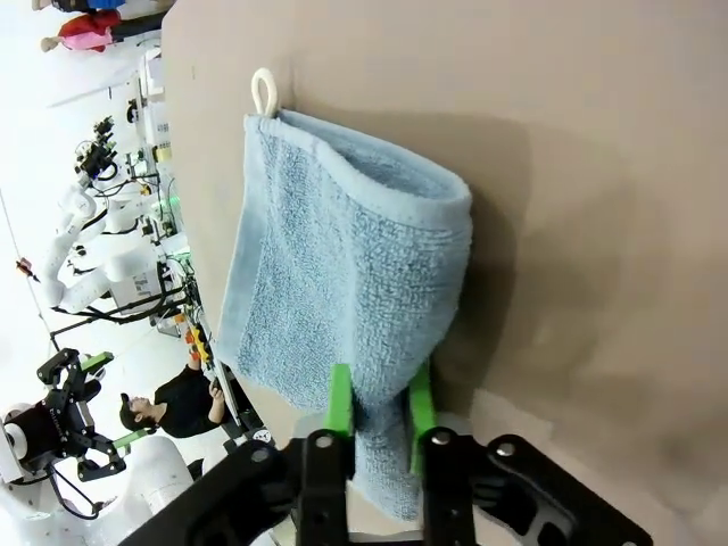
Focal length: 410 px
In camera coordinates, pixel x=567, y=190 has a depth of 97 mm.
Measured in 3D, the distance from pixel x=567, y=190 to pixel x=36, y=159 is 5017 mm.
Pixel x=36, y=159 lies at roughly 3320 mm from the camera.
Judging by eye, pixel x=635, y=455 is 95 mm from the camera.
In this image, the depth of pixel x=615, y=274 is roughly 91 mm.
Pixel x=65, y=446 and pixel x=615, y=274 are 526 mm apart.
The estimated depth of pixel x=644, y=59 from the camera is 66 mm.
